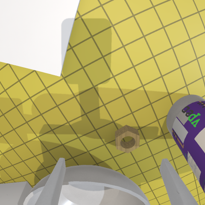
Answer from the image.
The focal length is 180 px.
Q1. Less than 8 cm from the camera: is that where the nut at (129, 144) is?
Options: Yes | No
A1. No

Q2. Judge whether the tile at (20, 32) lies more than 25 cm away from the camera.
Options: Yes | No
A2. No

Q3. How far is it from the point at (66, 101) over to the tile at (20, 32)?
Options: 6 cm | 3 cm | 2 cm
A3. 6 cm

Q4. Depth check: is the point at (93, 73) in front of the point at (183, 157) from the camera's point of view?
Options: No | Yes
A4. Yes

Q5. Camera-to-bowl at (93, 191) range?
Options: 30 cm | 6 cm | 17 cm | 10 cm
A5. 17 cm

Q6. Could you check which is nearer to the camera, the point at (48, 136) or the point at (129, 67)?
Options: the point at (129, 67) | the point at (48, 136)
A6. the point at (129, 67)

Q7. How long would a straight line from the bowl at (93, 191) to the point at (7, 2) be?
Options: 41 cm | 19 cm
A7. 19 cm

